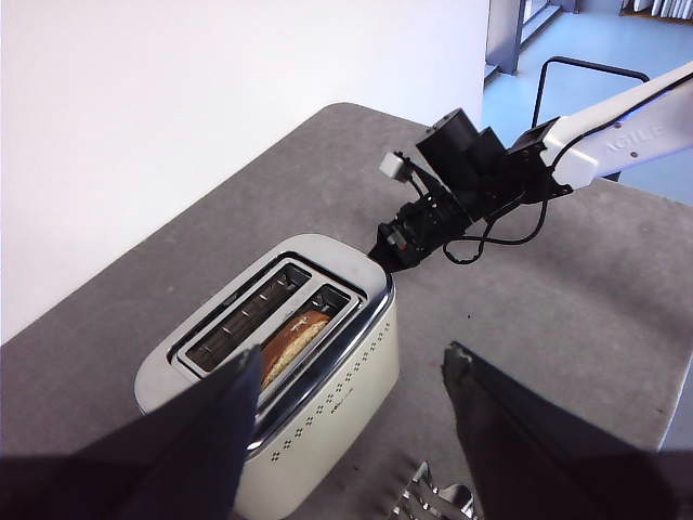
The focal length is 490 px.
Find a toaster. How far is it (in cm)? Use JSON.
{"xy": [316, 405], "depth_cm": 43.1}
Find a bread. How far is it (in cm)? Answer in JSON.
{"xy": [287, 343], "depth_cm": 45.3}
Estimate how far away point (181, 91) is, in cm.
79.5
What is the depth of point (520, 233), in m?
0.770
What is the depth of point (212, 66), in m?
0.821
